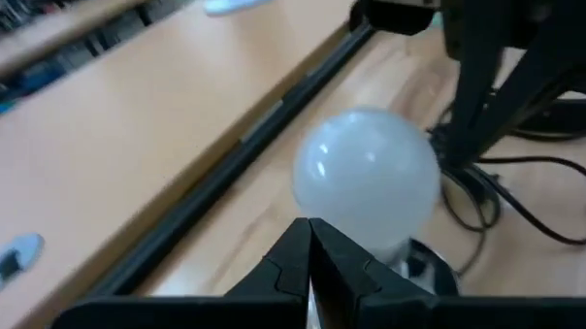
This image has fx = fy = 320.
(1) Compute the up-down displacement of the bulb near [367, 174] from the gripper's pointing axis in the gripper's frame. No need to be exact. Don't use digits.
Solution: up two centimetres
(2) to reach the bulb near [367, 174] do the jaws go right?
Solution: yep
